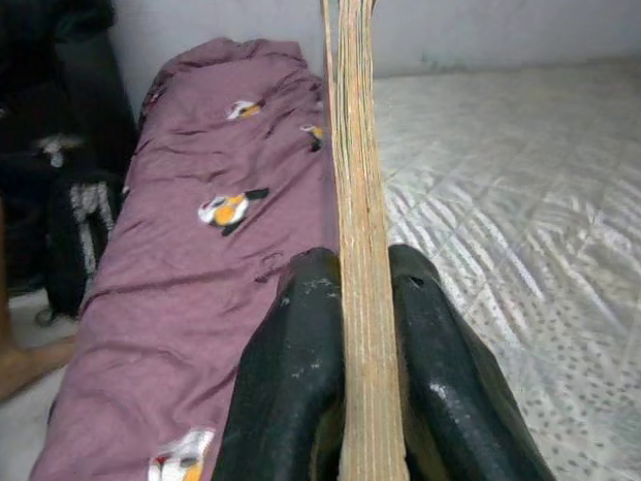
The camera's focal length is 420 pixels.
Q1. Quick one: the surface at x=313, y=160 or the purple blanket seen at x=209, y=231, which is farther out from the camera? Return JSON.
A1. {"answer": "surface at x=313, y=160"}

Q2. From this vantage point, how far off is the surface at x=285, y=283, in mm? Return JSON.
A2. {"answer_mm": 80}

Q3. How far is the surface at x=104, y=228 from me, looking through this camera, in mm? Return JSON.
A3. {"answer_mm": 1102}

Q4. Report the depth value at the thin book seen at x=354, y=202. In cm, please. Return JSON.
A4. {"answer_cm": 8.7}

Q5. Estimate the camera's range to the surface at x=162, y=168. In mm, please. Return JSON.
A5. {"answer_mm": 888}

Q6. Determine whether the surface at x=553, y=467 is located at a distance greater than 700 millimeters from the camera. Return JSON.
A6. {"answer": false}

